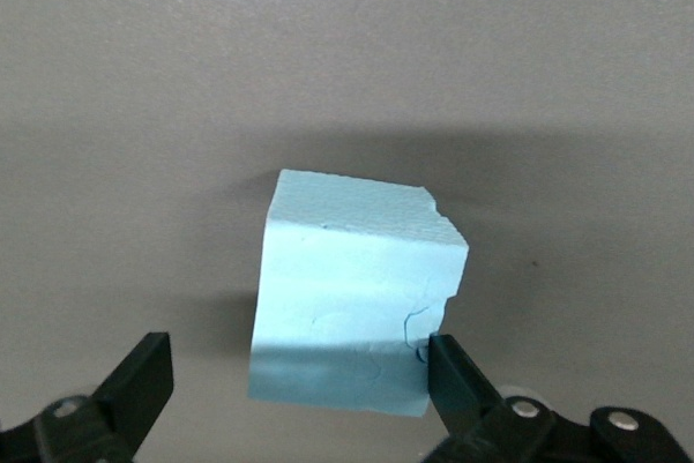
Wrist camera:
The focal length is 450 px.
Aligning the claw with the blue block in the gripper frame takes twenty millimetres to the right and forty-four millimetres up.
